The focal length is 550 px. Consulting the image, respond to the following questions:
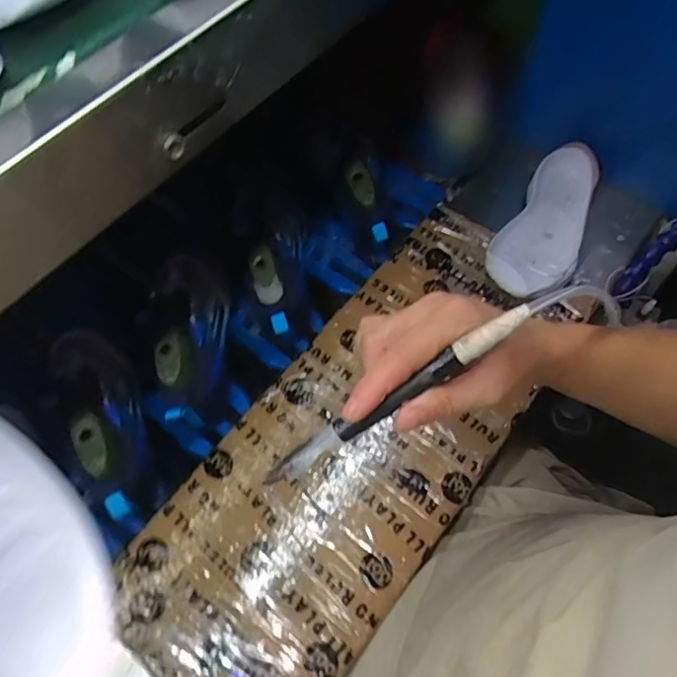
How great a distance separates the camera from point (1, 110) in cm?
32.4

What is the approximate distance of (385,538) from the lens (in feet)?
1.793

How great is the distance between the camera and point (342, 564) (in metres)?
0.536

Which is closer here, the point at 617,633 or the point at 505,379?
the point at 617,633

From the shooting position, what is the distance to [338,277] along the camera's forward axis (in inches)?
29.10

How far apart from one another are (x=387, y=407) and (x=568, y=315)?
43.6 centimetres

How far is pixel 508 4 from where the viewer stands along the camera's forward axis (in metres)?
0.717

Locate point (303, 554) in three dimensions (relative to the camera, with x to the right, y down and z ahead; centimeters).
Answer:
(-3.4, 21.1, 54.0)

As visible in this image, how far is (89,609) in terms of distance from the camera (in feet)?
0.848

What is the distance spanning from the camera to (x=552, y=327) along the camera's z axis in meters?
0.365

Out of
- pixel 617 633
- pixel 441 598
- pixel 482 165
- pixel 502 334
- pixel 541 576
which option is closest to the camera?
pixel 617 633

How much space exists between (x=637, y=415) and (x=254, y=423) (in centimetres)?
37.2

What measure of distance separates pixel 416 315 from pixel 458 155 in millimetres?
555

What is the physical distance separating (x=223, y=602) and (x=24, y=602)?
0.313 meters

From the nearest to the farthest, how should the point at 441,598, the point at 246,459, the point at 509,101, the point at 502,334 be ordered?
1. the point at 502,334
2. the point at 441,598
3. the point at 246,459
4. the point at 509,101

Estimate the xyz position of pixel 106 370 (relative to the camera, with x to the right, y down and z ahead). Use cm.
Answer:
(-27.7, 3.8, 65.7)

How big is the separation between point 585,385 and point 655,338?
0.059m

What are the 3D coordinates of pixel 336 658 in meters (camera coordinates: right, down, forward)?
(-0.002, 0.289, 0.498)

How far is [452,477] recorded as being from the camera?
22.60 inches

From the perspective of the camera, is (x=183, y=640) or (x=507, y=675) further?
(x=183, y=640)

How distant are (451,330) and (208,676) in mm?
395

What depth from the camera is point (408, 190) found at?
0.790 metres

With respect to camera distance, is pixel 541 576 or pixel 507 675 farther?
pixel 541 576
